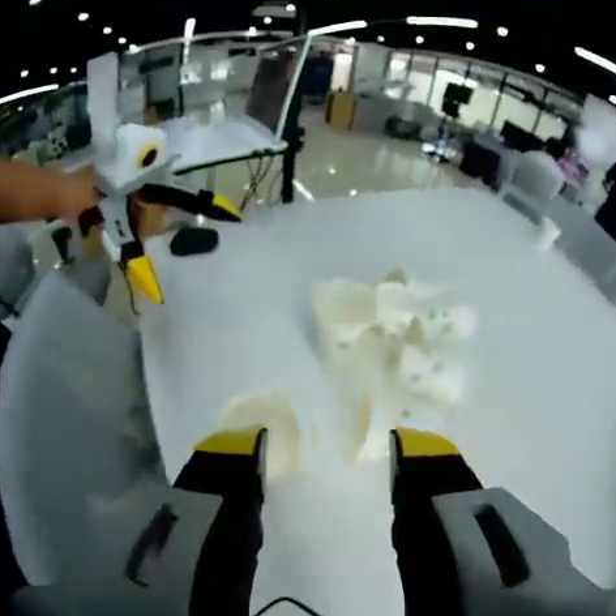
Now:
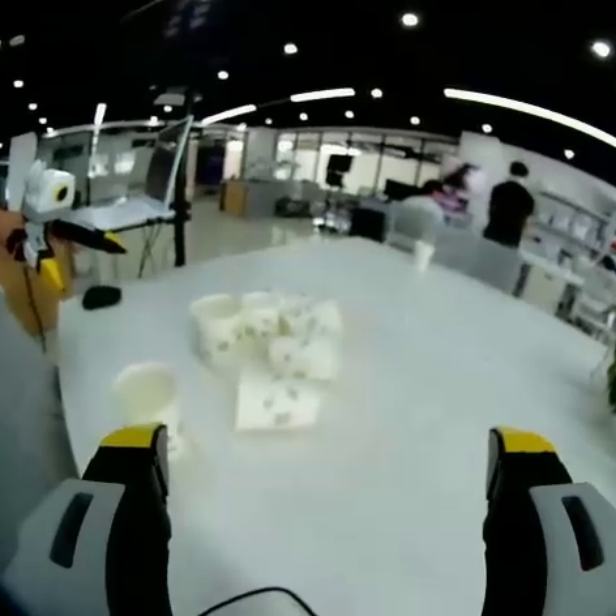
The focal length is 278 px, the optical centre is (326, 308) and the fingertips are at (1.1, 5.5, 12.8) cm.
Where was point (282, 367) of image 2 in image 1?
[410, 388]
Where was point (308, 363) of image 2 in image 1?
[439, 389]
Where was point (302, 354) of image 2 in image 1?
[434, 380]
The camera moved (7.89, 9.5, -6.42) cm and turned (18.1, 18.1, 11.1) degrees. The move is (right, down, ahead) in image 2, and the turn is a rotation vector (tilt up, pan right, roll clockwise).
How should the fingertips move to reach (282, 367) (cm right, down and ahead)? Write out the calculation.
In image 1: (410, 388)
Lens distortion: small
Without the rotation = (410, 388) rotated by (-18.1, -18.1, -11.1) degrees = (349, 477)
Shift in y = 477 - 367 = 110 px
Pixels from centre = 477 - 308 = 169 px
Depth = (focal length * move down - pixels from centre * move ahead) / shift = (278 * 9.5 - 169 * (-6.42)) / 110 = (2641 - (-1084.98)) / 110 = 3725.98 / 110 = 33.9 cm
Right of the camera ~ -5.5 cm
Down from the camera ~ 7.3 cm
Offset = (right, down, depth) - fingertips = (-5.5, 7.3, 33.9) - (1.1, 5.5, 12.8) = (-6.6, 1.8, 21.1) cm
Would closing now pinch that exact spot? no
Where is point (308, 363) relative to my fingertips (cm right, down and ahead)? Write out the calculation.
In image 1: (439, 389)
Lens distortion: large, but it mostly cancels out here
Without the rotation = (439, 389) rotated by (-18.1, -18.1, -11.1) degrees = (377, 467)
Shift in y = 467 - 363 = 104 px
Pixels from centre = 467 - 308 = 159 px
Depth = (focal length * move down - pixels from centre * move ahead) / shift = (278 * 9.5 - 159 * (-6.42)) / 104 = (2641 - (-1020.78)) / 104 = 3661.78 / 104 = 35.2 cm
Right of the camera = (x - centre x) * depth / focal length = (308 - 326) * 35.2 / 278 = -2.3 cm
Down from the camera = (y - centre y) * depth / focal length = (363 - 308) * 35.2 / 278 = 7.0 cm
Offset = (right, down, depth) - fingertips = (-2.3, 7.0, 35.2) - (1.1, 5.5, 12.8) = (-3.4, 1.5, 22.4) cm
Would closing now pinch that exact spot? no
